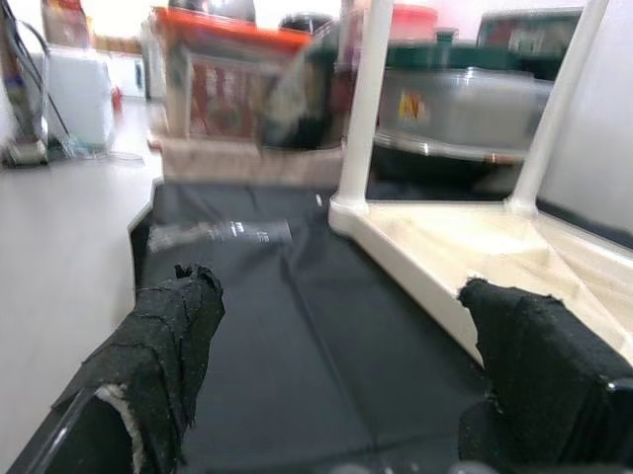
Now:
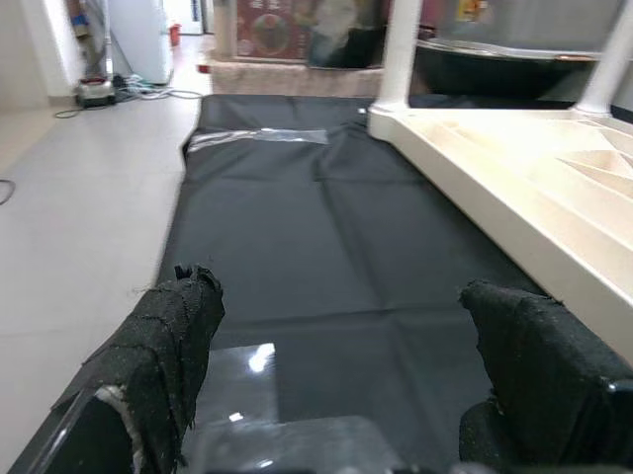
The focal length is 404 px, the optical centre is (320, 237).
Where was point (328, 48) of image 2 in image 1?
[281, 135]
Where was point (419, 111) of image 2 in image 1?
[376, 205]
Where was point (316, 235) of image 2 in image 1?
[293, 351]
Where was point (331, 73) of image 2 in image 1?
[283, 157]
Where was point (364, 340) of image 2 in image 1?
out of view
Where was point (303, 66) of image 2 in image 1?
[255, 149]
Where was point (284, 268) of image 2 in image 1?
[266, 395]
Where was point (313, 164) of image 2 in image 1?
[280, 264]
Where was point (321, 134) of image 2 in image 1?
[285, 230]
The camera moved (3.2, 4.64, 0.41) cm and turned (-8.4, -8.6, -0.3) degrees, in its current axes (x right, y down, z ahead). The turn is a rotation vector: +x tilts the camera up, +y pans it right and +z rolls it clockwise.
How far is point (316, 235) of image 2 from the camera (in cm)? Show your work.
In image 1: (293, 351)
Lens distortion: small
Corrected for the turn = (293, 351) rotated by (8.4, 8.6, 0.3) degrees = (353, 289)
Parallax in y = 289 - 235 = 54 px
Pixels from centre = 289 - 237 = 52 px
Depth = (focal length * move down - pixels from centre * move ahead) / parallax = (404 * 4.64 - 52 * 0.41) / 54 = (1874.56 - 21.32) / 54 = 1853.24 / 54 = 34.3 cm
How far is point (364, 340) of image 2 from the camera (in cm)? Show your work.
In image 1: out of view, so can't triangulate
Estimated depth ~ 24.2 cm
